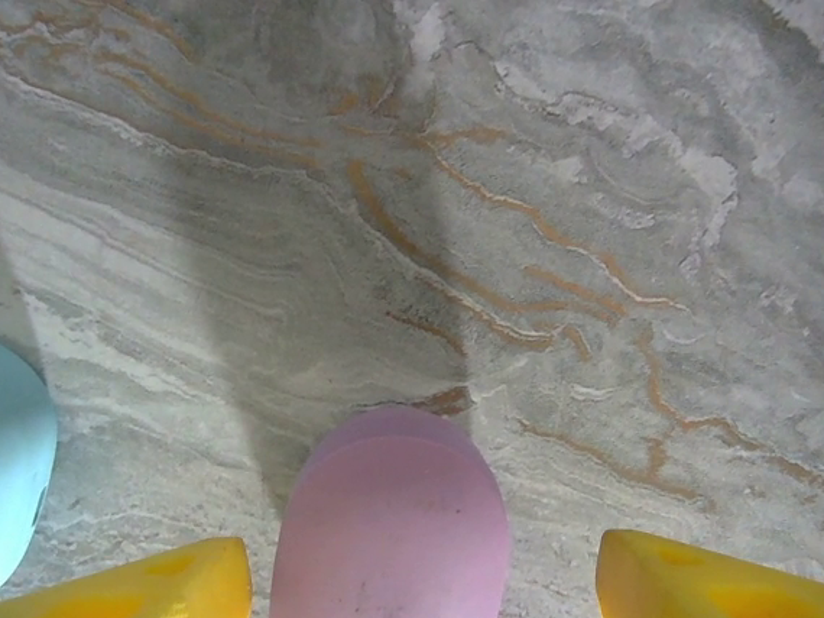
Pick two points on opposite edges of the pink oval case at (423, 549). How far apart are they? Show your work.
True size ~ 3.8 cm
Endpoints: (276, 549), (509, 549)
Size in pixels = 509 - 276 = 233 px
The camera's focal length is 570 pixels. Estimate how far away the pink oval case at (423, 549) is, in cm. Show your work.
Depth = focal length * true size / size in pixels = 570 * 3.8 / 233 = 9.3 cm
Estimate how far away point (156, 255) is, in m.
0.110
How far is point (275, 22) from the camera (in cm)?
10.2
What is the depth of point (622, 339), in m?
0.115
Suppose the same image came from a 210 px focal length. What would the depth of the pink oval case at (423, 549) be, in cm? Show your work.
Depth = focal length * true size / size in pixels = 210 * 3.8 / 233 = 3.4 cm
